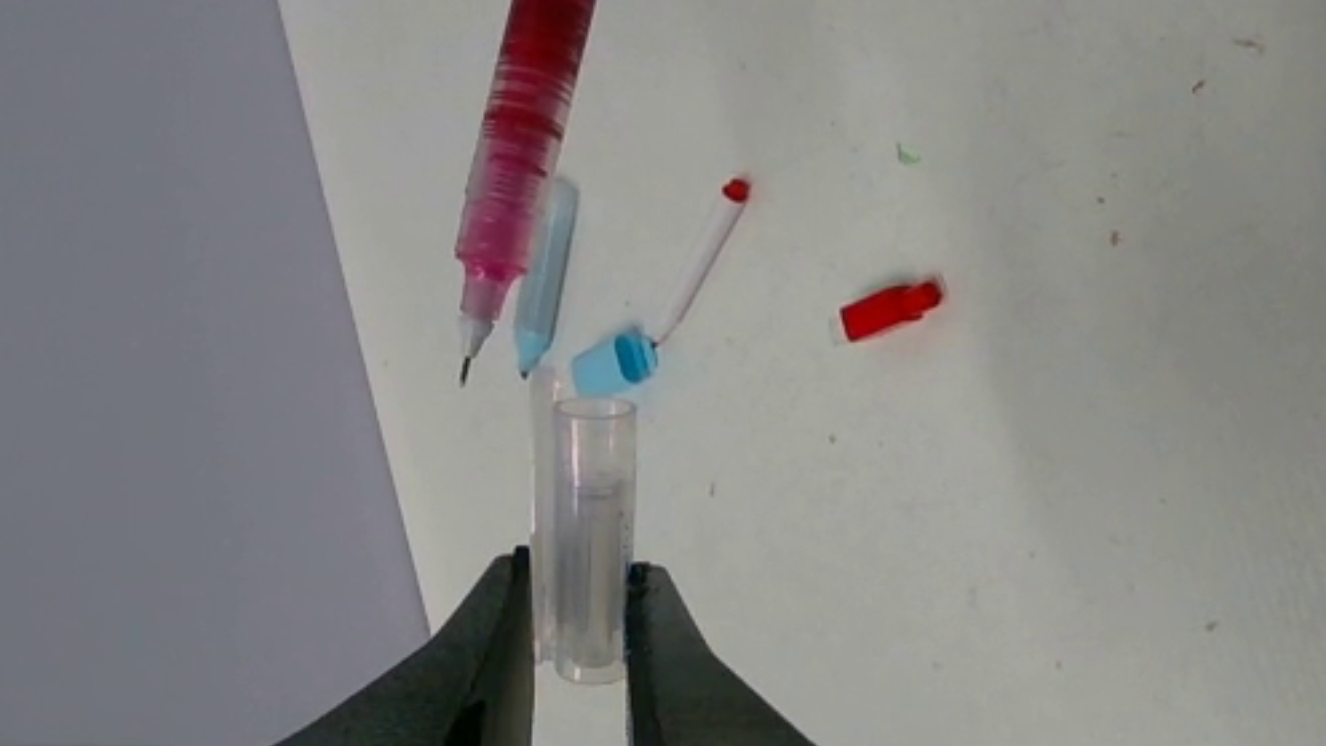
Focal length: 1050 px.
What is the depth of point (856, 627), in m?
0.388
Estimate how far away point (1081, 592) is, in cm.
31.0
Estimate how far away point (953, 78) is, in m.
0.317
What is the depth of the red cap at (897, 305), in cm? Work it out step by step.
Actual size ~ 3.5 cm
Endpoints: (842, 325), (943, 289)
Size in the image = sqrt((943 - 842)**2 + (325 - 289)**2) = 107 px
Distance = focal length * actual size / size in the image = 1050 * 3.5 / 107 = 34.3 cm
